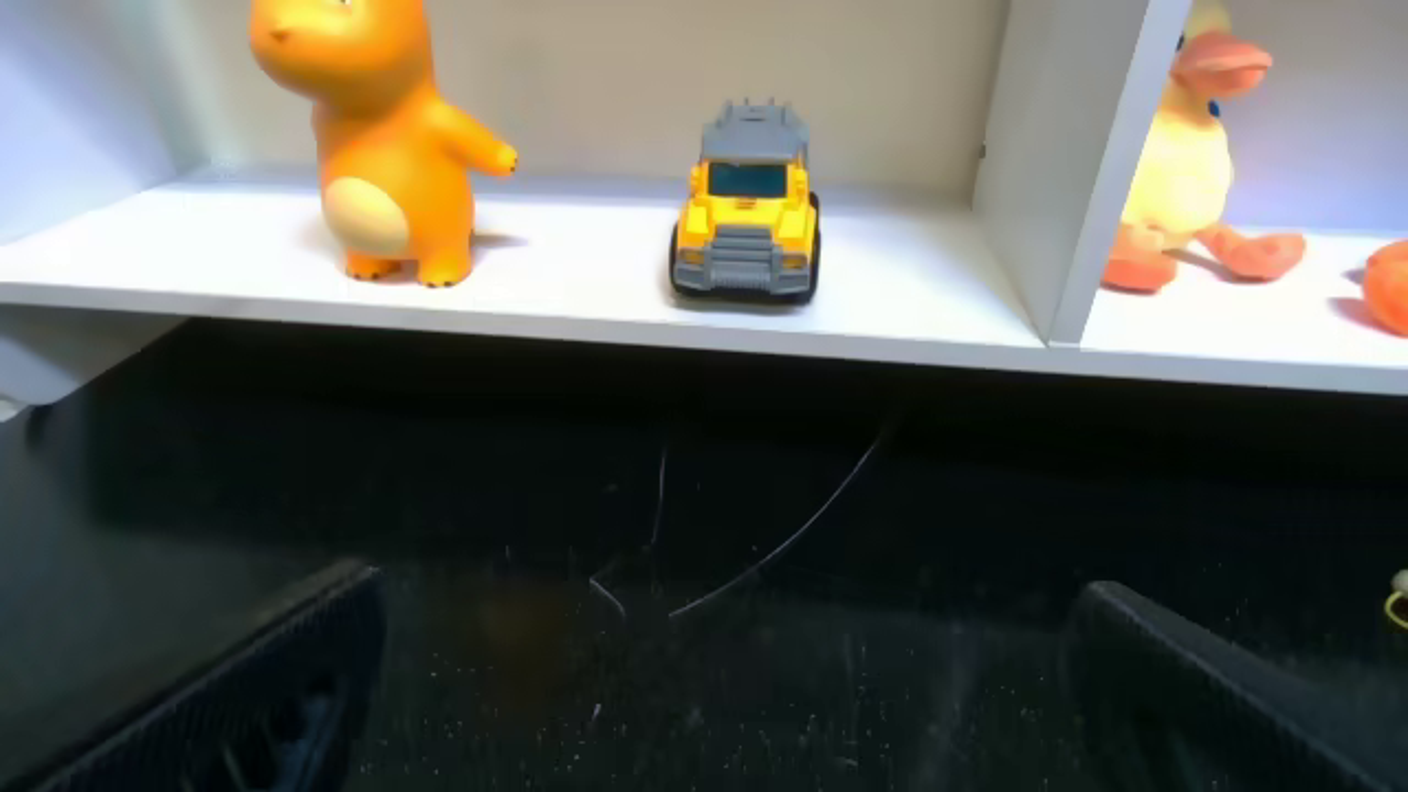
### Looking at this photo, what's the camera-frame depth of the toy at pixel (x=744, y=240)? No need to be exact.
about 29 cm

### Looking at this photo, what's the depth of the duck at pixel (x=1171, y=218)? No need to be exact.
about 32 cm

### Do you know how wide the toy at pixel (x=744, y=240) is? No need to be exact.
about 5 cm

